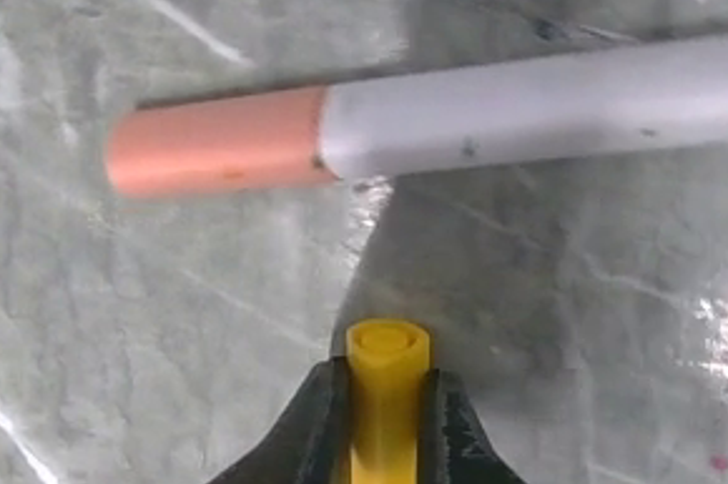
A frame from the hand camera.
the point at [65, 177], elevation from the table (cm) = 0.0
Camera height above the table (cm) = 12.6
